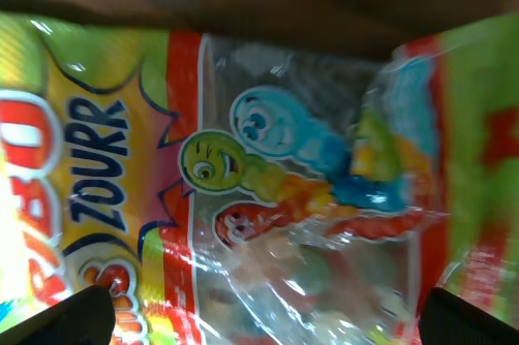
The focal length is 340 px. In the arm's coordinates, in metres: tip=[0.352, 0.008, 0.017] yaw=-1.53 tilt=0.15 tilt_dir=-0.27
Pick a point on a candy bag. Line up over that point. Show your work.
Candy bag: at (221, 176)
Spot straight below the gripper: (260, 294)
Offset right in the image ~ -0.011 m
Offset up in the image ~ 0.036 m
Image right, in the arm's axes = (cos(yaw), sin(yaw)) = (cos(-1.53), sin(-1.53)) = (0.041, -0.999)
Image up, in the arm's axes = (-sin(yaw), cos(yaw)) = (0.999, 0.041)
Move = offset right * image right + offset up * image up = -0.011 * (0.041, -0.999) + 0.036 * (0.999, 0.041) = (0.036, 0.012) m
Target = tip + move = (0.352, 0.008) + (0.036, 0.012) = (0.388, 0.020) m
Distance to move = sqrt(0.036**2 + 0.012**2) = 0.038 m
Already lined up (within 0.02 m)? 0.038 >= 0.02, so no
